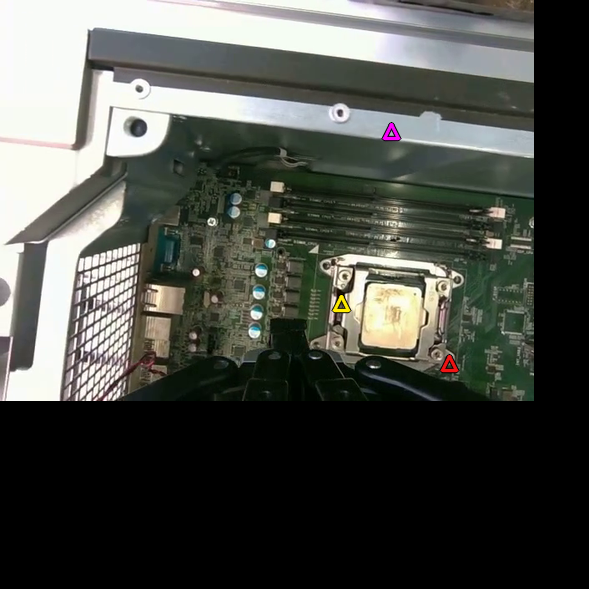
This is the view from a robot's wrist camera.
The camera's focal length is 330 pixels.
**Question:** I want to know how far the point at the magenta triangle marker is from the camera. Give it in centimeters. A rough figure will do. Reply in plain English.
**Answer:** Looks like 8 cm.

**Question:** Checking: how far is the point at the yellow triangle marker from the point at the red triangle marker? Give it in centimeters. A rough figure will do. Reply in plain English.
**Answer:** That's roughly 9 cm.

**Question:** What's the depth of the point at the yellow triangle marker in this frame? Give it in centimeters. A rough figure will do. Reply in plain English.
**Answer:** Maybe 22 cm.

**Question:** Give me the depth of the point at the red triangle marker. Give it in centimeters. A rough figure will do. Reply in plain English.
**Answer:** 23 cm from the camera.

